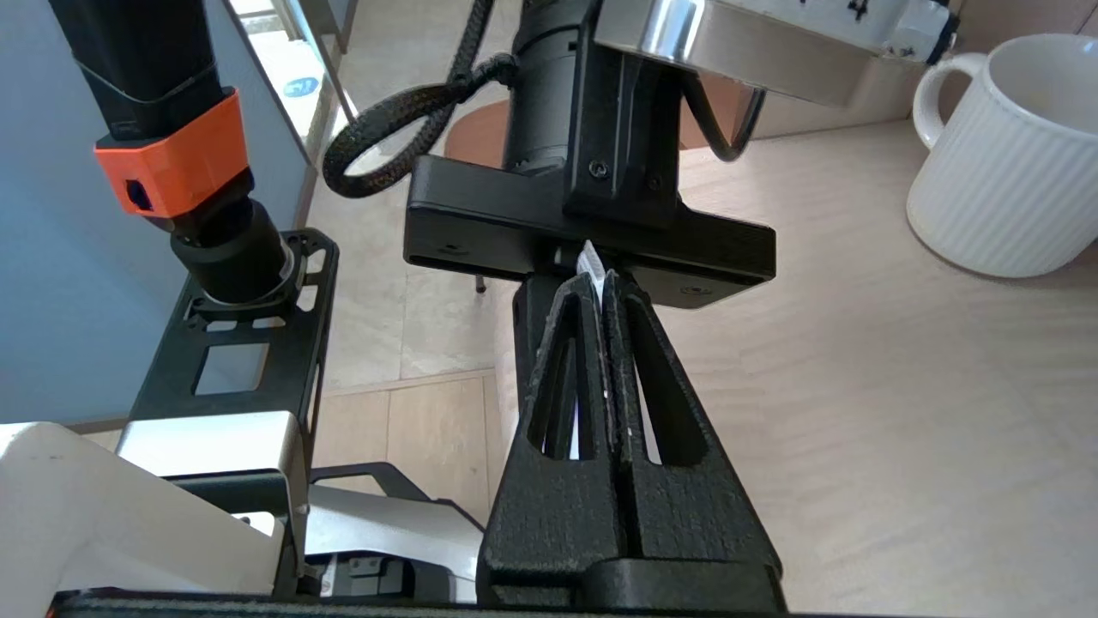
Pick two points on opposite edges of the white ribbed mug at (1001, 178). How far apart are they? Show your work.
Real span ~ 12.3 cm
Opposite edges: (1001, 43), (1001, 277)
Apparent span = 277 - 43 = 234 px
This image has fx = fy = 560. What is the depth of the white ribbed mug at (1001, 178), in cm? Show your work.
Depth = focal length * real span / apparent span = 560 * 12.3 / 234 = 29.4 cm
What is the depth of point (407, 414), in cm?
116.8
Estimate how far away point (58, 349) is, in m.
0.969
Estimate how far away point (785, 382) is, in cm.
28.6
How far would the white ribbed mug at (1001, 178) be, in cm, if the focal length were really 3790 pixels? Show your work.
Depth = focal length * real span / apparent span = 3790 * 12.3 / 234 = 199.2 cm
